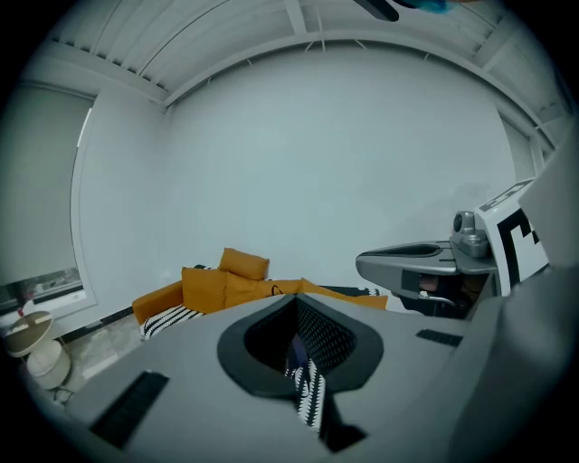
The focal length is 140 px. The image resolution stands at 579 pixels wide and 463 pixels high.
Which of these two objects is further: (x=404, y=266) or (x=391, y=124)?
(x=391, y=124)

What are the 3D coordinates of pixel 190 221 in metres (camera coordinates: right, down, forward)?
(-0.937, -0.069, 1.110)

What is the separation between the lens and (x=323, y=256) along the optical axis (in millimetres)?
832

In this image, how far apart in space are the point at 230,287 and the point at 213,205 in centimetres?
65.8

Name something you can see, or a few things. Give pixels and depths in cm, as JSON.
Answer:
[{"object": "sofa", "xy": [217, 285], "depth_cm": 84.4}]

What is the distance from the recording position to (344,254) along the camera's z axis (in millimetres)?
797

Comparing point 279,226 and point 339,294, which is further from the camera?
point 279,226

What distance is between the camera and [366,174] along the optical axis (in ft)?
2.386

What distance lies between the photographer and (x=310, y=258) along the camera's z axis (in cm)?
85.3

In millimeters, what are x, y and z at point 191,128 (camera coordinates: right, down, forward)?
(-1060, -1065, 1070)

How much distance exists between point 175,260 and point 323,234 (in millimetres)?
1559

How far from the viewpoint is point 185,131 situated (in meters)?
1.100

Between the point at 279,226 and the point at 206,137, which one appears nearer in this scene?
the point at 279,226

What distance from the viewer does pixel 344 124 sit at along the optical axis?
0.728 meters

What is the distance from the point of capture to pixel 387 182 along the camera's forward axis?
27.41 inches

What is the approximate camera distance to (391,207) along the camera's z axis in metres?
0.703

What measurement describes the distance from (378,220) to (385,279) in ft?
2.507

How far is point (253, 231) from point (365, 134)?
3.240 feet
